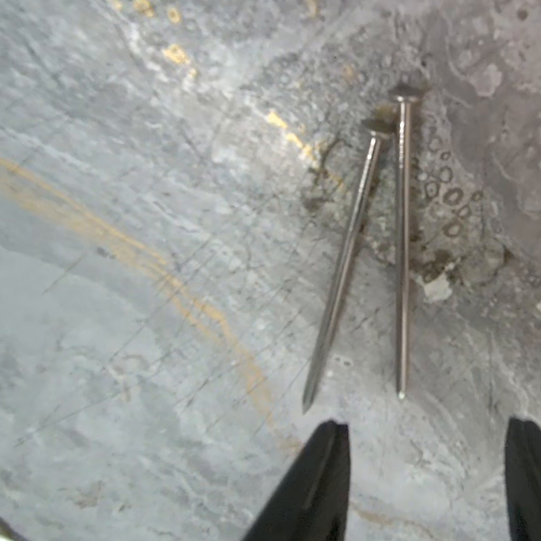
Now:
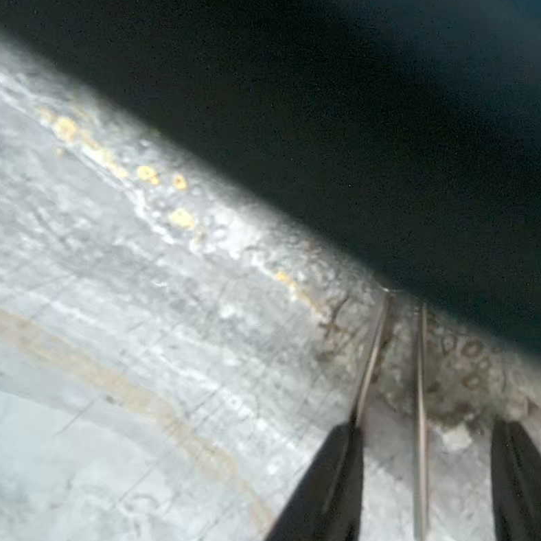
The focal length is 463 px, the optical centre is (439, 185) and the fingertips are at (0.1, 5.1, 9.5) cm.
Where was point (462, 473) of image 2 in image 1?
[441, 326]
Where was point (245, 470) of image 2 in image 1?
[235, 326]
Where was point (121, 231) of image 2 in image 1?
[115, 67]
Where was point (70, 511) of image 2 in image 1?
[59, 374]
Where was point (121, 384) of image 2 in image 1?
[112, 235]
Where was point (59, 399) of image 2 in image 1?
[49, 252]
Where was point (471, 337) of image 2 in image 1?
[452, 184]
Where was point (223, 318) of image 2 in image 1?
[215, 163]
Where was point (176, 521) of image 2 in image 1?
[166, 383]
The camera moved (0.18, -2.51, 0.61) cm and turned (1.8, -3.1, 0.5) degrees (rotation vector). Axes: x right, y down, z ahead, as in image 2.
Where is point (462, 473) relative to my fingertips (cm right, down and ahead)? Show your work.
In image 1: (441, 326)
Lens distortion: small
Corrected for the turn = (441, 326) rotated by (-1.8, 3.1, -0.5) degrees = (468, 342)
Parallax in y = 342 - 473 = -131 px
Pixels from centre = 342 - 185 = 157 px
Depth = (focal length · move down - pixels from centre · move ahead) / parallax = (463 · (-2.51) - 157 · 0.61) / (-131) = (-1162.13 - 95.77) / (-131) = -1257.9 / (-131) = 9.6 cm
Right of the camera ≈ 0.5 cm
Down from the camera ≈ 5.6 cm
From the fingertips = (right, down, depth) - fingertips = (0.5, 5.6, 9.6) - (0.1, 5.1, 9.5) = (0.4, 0.5, 0.1) cm
Between the fingers? yes
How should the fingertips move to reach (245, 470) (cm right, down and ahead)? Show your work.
In image 1: (235, 326)
Lens distortion: small
Corrected for the turn = (235, 326) rotated by (-1.8, 3.1, -0.5) degrees = (264, 340)
Parallax in y = 340 - 470 = -130 px
Pixels from centre = 340 - 185 = 155 px
Depth = (focal length · move down - pixels from centre · move ahead) / parallax = (463 · (-2.51) - 155 · 0.61) / (-130) = (-1162.13 - 94.55) / (-130) = -1256.68 / (-130) = 9.7 cm
Right of the camera ≈ -4.0 cm
Down from the camera ≈ 5.5 cm
From the fingertips = (right, down, depth) - fingertips = (-4.0, 5.5, 9.7) - (0.1, 5.1, 9.5) = (-4.1, 0.4, 0.2) cm
Between the fingers? maybe
